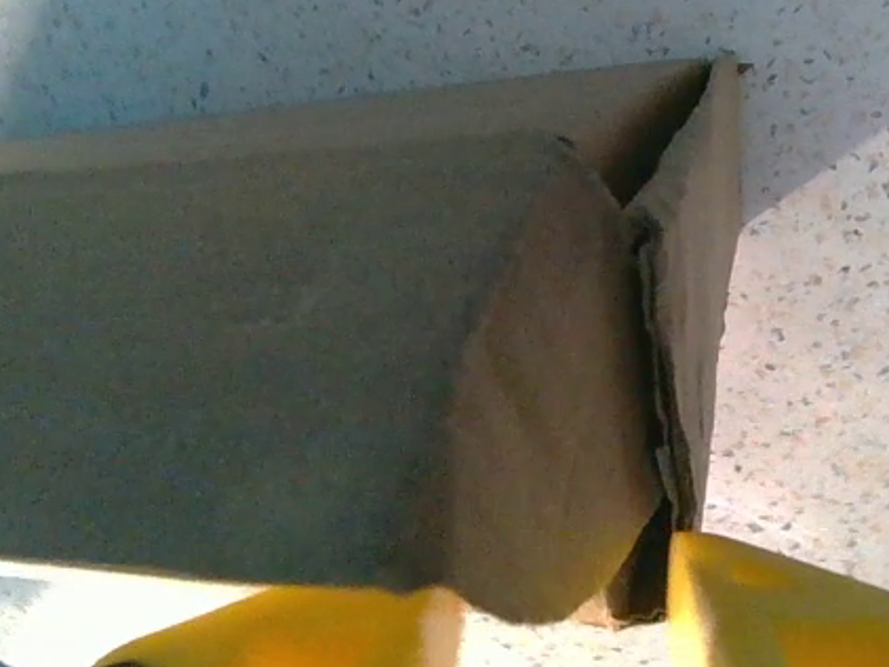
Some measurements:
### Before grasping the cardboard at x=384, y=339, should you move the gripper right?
no

